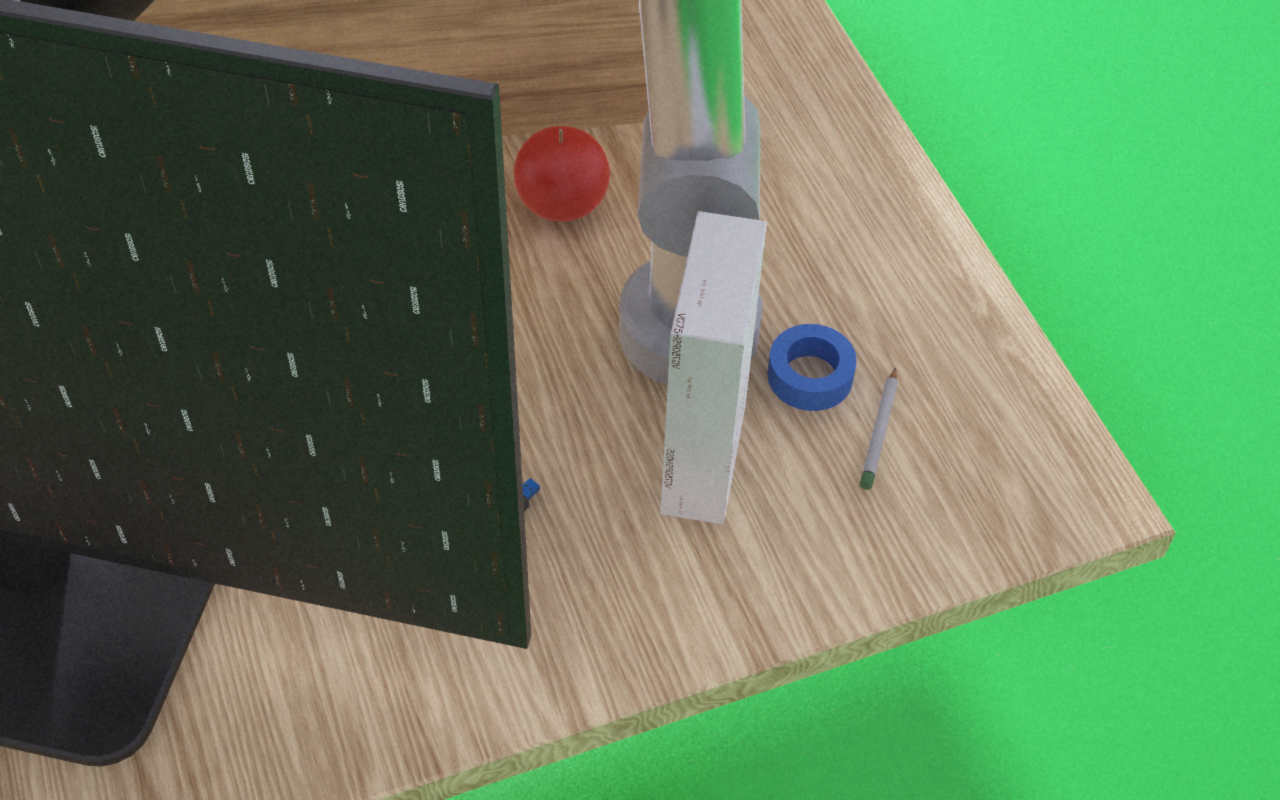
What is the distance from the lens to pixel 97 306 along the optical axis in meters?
0.71

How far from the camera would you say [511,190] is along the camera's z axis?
115.9 cm

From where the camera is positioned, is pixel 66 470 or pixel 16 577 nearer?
pixel 66 470

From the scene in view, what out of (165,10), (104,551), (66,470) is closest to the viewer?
(66,470)

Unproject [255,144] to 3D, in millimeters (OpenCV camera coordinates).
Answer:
(-136, -90, 614)

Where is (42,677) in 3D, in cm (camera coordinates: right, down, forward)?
(-31.8, 14.8, 92.6)

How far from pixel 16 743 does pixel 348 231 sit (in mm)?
418

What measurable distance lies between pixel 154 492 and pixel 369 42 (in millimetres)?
394

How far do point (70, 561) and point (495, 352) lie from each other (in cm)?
40.4

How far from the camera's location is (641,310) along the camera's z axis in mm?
1054

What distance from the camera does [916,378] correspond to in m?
1.07

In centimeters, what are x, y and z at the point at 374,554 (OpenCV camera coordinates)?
(-12.6, 7.3, 82.7)

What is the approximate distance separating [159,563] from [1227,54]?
1.85m

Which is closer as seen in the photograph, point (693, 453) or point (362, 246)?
point (362, 246)

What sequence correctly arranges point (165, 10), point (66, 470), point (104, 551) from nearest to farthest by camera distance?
point (66, 470), point (104, 551), point (165, 10)

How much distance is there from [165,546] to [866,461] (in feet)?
1.33

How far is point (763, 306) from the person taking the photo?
1.10m

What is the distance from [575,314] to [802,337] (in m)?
0.14

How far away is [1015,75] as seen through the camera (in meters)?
2.29

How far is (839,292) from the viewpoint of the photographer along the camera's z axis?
43.76 inches

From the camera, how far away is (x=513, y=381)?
2.295 feet

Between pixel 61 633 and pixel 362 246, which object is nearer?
pixel 362 246

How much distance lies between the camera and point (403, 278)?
0.66 meters
